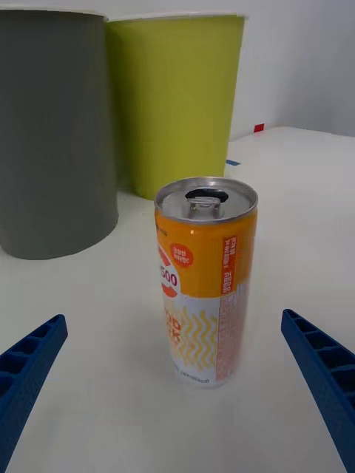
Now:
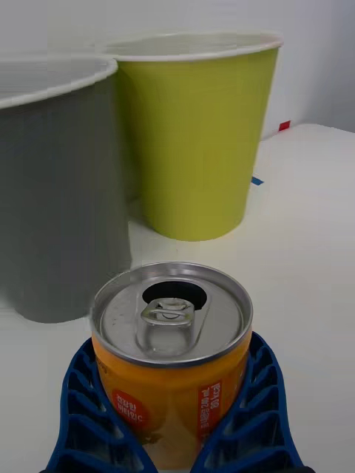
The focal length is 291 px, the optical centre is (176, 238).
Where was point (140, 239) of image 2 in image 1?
[127, 202]
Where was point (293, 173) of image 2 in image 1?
[267, 157]
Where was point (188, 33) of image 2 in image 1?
hidden
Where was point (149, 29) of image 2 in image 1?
hidden
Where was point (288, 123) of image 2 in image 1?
[262, 125]
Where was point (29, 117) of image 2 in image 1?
[34, 26]
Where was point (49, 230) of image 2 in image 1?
[45, 147]
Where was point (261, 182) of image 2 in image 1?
[238, 163]
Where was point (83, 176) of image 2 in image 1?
[77, 99]
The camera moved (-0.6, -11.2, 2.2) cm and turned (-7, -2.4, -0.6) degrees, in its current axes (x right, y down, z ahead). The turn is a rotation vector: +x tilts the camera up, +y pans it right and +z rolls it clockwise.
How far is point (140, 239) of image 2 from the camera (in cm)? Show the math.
Match in image 1: (127, 202)
Lens distortion: small
With the camera's turn undone = (127, 202) rotated by (7, 2.4, 0.6) degrees = (139, 165)
Disparity in y = 165 - 239 = -74 px
Pixels from centre = 165 - 238 = -73 px
Depth = (focal length * move down - pixels from centre * move ahead) / disparity = (291 * (-11.2) - (-73) * 2.2) / (-74) = (-3259.2 - (-160.6)) / (-74) = -3098.6 / (-74) = 41.9 cm
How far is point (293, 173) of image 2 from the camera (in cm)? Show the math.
Match in image 1: (267, 157)
Lens distortion: small
With the camera's turn undone = (267, 157) rotated by (7, 2.4, 0.6) degrees = (286, 117)
Disparity in y = 117 - 173 = -56 px
Pixels from centre = 117 - 238 = -121 px
Depth = (focal length * move down - pixels from centre * move ahead) / disparity = (291 * (-11.2) - (-121) * 2.2) / (-56) = (-3259.2 - (-266.2)) / (-56) = -2993 / (-56) = 53.4 cm
